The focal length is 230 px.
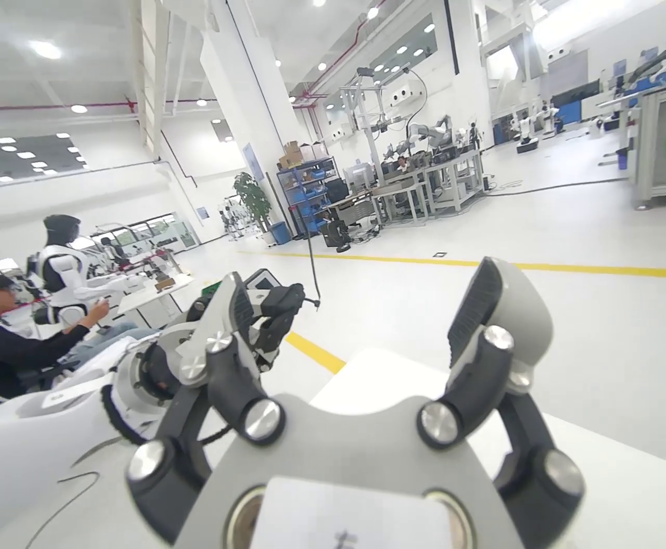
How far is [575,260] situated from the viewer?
1.689 m

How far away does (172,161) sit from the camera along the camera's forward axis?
6446mm

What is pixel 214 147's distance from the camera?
6.827 m

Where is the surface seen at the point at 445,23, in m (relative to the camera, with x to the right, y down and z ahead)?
(2.084, -5.280, 5.253)

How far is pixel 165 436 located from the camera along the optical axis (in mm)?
61

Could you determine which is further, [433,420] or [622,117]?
[622,117]

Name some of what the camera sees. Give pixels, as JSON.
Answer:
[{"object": "zip tie strap", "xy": [312, 264]}]

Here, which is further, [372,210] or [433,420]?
[372,210]

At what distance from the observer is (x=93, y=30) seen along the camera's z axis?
4.368 metres

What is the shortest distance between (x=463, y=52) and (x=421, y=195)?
13.585ft

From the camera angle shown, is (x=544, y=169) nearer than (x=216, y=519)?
No

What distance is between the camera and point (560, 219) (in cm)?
236.5

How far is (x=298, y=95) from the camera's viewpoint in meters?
7.039

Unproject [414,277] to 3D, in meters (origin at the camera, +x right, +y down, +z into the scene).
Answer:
(0.598, 0.206, 2.265)

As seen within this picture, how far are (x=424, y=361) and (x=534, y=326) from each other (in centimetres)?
144.0

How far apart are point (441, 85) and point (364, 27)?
2.379 meters

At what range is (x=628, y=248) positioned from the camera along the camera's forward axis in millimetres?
1619

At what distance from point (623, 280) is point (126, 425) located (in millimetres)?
2149
